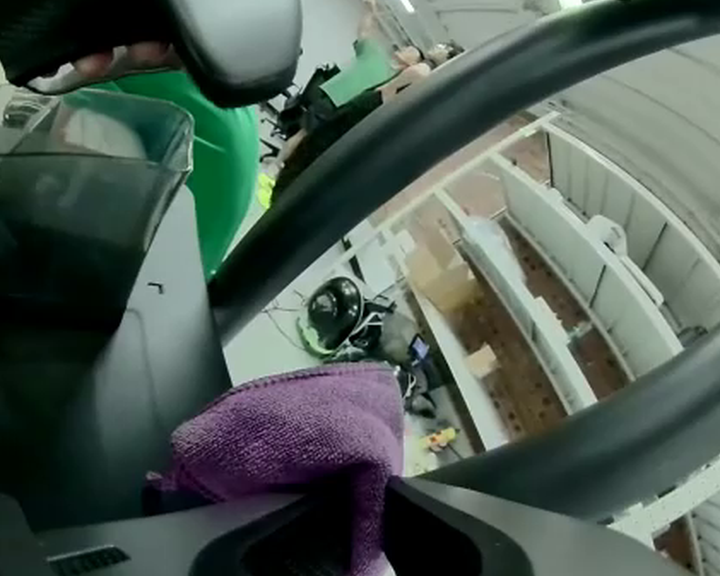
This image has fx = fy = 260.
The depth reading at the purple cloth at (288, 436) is 0.09 meters.
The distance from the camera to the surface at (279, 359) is 1.07 meters.
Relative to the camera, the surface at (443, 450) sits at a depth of 1.22 meters.
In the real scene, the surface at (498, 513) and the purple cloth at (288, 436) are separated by 0.08 meters, point to point.
